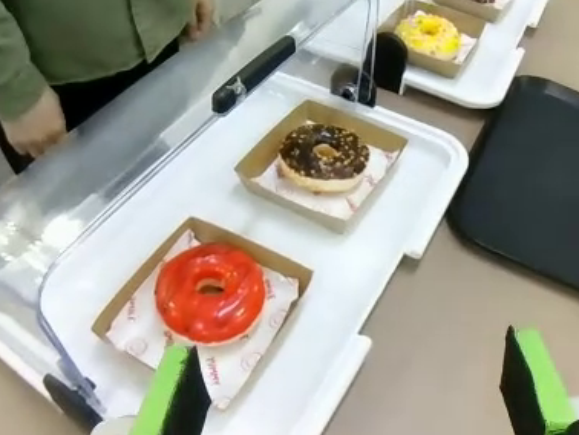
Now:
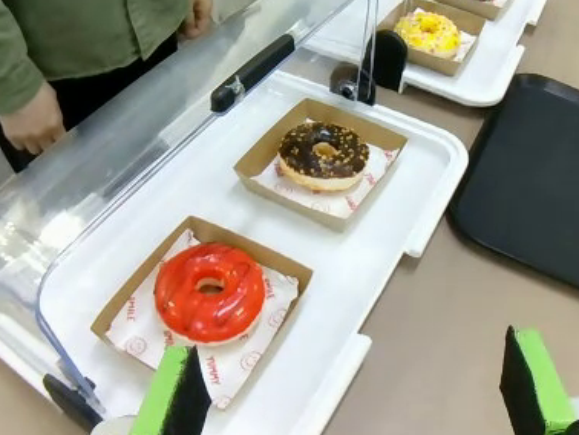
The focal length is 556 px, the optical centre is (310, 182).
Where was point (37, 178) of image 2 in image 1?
[38, 179]
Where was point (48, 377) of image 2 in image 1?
[48, 377]
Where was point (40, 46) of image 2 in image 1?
[43, 51]
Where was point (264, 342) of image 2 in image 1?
[264, 343]
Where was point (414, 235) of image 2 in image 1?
[414, 236]
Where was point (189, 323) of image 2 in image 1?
[189, 324]
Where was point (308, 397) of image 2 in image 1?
[308, 397]
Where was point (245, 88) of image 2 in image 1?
[246, 89]
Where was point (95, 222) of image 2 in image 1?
[96, 223]
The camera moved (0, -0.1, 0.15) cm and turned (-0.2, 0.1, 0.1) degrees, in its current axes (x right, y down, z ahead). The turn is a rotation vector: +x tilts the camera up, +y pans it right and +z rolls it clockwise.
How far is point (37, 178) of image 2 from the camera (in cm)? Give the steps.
In image 1: (38, 179)
Lens distortion: too large to triangulate
Estimated depth ≈ 33.0 cm
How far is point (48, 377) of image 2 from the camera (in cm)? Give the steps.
In image 1: (48, 377)
Lens distortion: too large to triangulate
Estimated depth ≈ 35.4 cm
